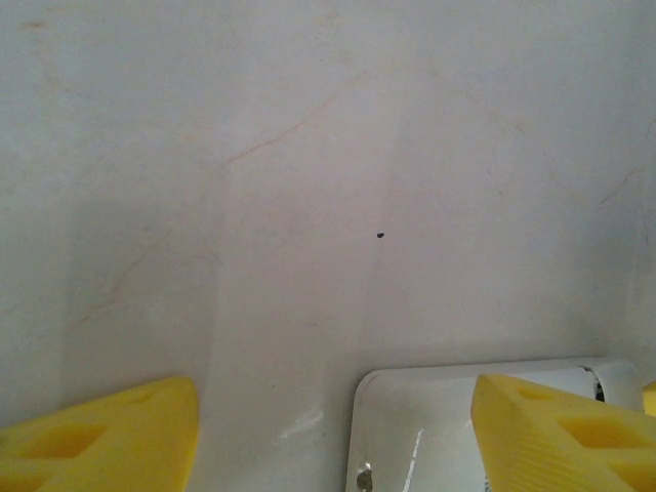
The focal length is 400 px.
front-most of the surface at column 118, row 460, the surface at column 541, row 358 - The surface at column 118, row 460
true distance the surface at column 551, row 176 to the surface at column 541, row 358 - 0.072 meters
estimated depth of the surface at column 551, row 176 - 0.161 meters
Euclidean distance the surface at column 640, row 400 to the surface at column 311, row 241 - 0.162 meters
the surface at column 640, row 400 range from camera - 0.167 meters
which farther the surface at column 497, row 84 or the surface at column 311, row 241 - The surface at column 497, row 84
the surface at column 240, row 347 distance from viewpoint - 0.099 meters
